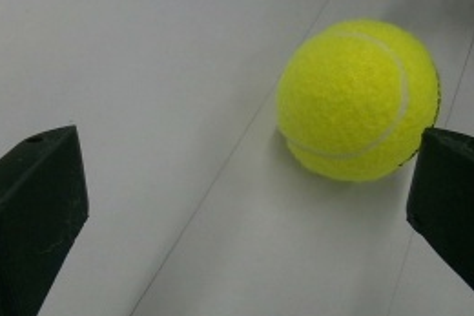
How far is the fuzzy tennis ball from me, looking through this camera?
A) 14 centimetres B) 9 centimetres

A)

Could you tell me the width of the fuzzy tennis ball?
A) 12 centimetres B) 3 centimetres C) 6 centimetres D) 25 centimetres

C)

